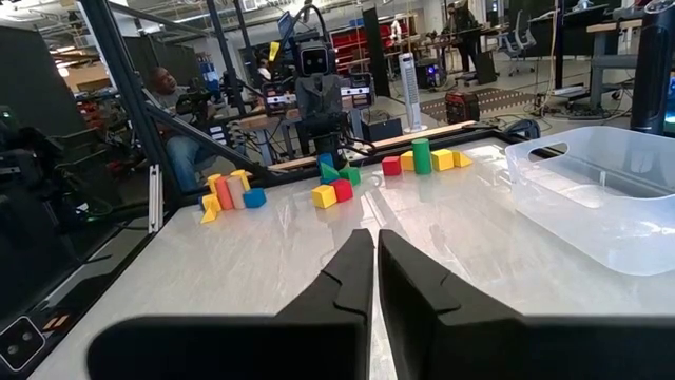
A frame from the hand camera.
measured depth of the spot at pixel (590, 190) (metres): 0.454
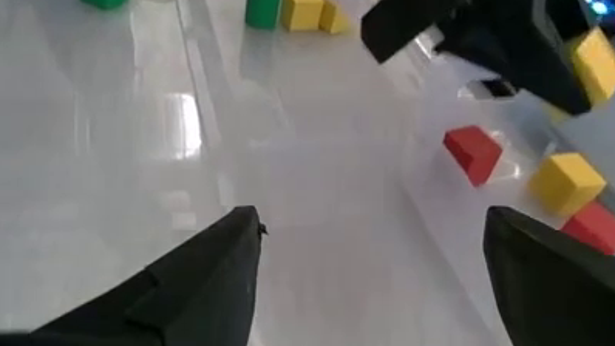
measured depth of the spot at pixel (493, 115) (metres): 0.367
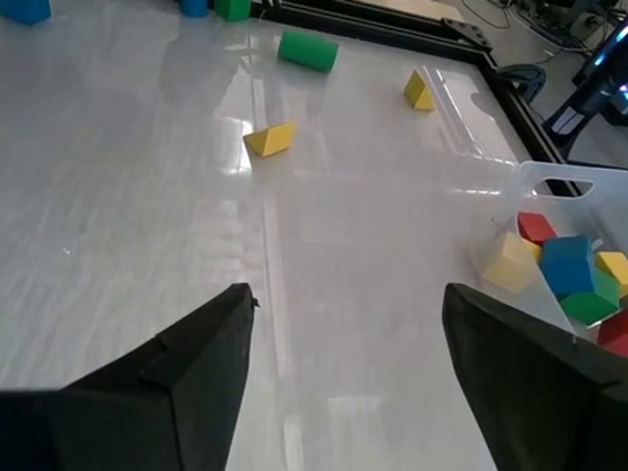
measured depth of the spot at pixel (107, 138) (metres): 0.327
